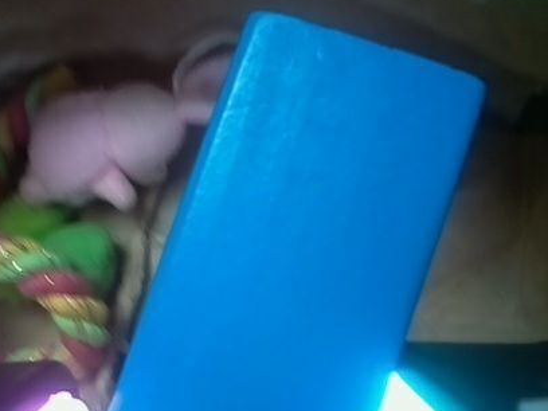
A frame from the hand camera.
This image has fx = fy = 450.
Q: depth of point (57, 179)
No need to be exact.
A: ~6 inches
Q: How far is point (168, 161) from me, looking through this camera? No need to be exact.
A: ~6 inches
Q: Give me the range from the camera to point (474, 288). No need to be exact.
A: ~7 inches
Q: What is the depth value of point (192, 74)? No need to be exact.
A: ~6 inches
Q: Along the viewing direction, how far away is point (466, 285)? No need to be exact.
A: ~7 inches
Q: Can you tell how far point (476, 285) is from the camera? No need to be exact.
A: ~7 inches
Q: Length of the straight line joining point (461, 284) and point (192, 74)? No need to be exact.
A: ~5 inches
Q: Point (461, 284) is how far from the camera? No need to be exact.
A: ~7 inches
